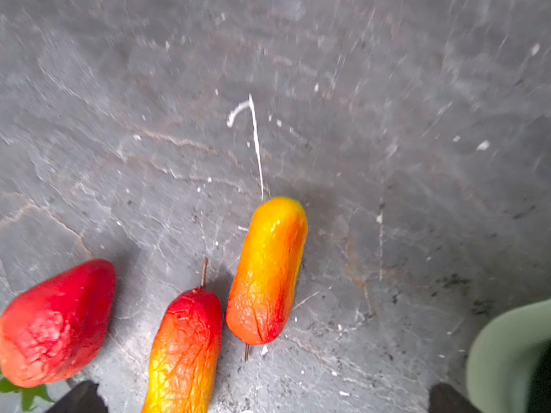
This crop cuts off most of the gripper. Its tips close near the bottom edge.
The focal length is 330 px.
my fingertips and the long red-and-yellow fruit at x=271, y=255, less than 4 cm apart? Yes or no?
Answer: No
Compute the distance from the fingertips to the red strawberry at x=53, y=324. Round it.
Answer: About 15 cm
